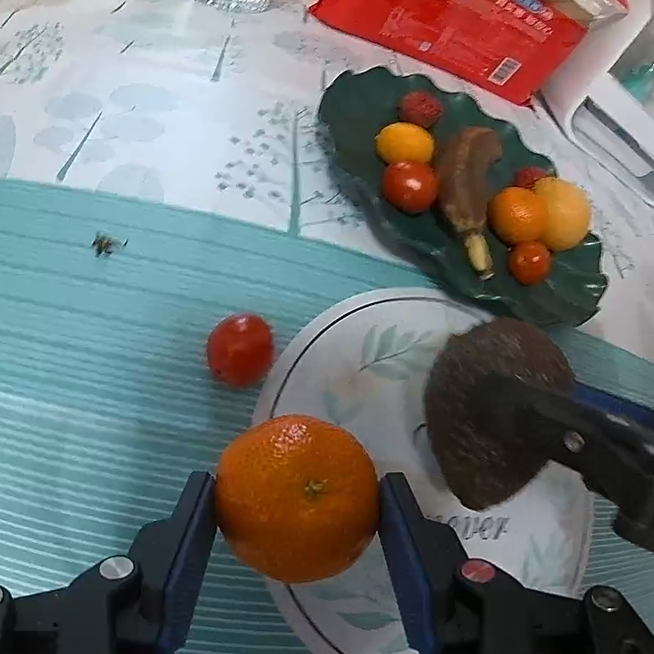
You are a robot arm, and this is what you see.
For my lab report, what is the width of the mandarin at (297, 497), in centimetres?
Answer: 4.1 centimetres, roughly.
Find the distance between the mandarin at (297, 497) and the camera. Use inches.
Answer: Roughly 4.1 inches from the viewpoint.
